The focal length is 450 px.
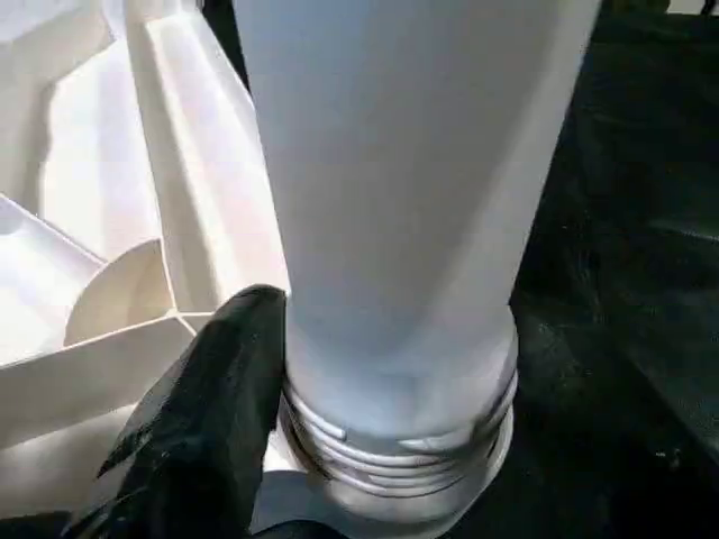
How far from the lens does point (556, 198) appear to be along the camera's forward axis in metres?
0.20

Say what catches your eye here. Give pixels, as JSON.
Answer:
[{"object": "white tapered tube leg", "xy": [404, 246]}]

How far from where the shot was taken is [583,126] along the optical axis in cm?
24.4

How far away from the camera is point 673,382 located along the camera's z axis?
0.450ft
